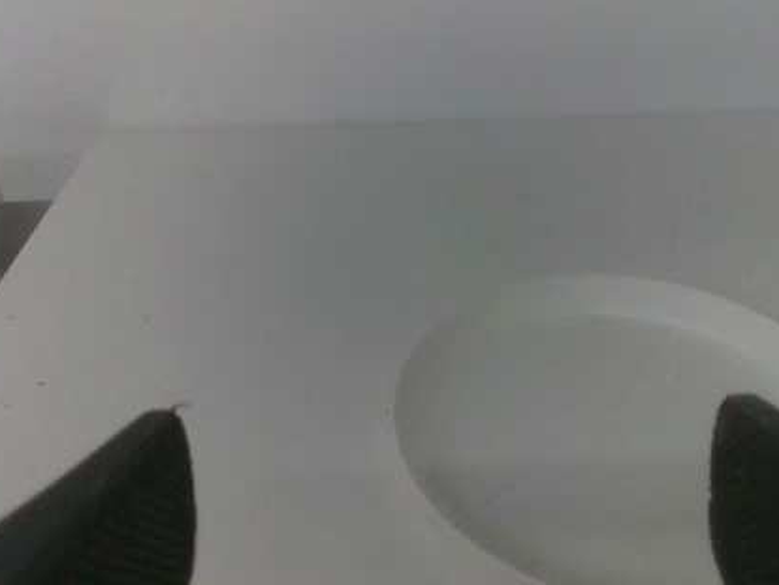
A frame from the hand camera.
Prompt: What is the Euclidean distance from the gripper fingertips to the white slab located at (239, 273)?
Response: It's 366 millimetres.

